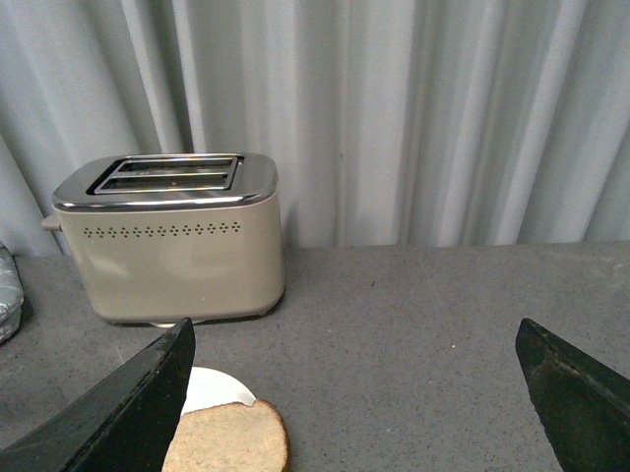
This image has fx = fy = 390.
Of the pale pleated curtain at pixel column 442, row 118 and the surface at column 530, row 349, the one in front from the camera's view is the surface at column 530, row 349.
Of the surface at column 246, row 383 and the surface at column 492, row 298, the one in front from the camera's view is the surface at column 246, row 383.
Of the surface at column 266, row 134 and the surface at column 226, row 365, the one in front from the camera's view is the surface at column 226, row 365.
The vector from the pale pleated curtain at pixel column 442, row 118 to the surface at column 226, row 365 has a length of 18.7 inches.
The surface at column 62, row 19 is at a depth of 18.9 inches.
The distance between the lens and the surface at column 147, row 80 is 21.3 inches.
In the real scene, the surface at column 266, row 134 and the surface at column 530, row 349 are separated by 23.2 inches, point to point.
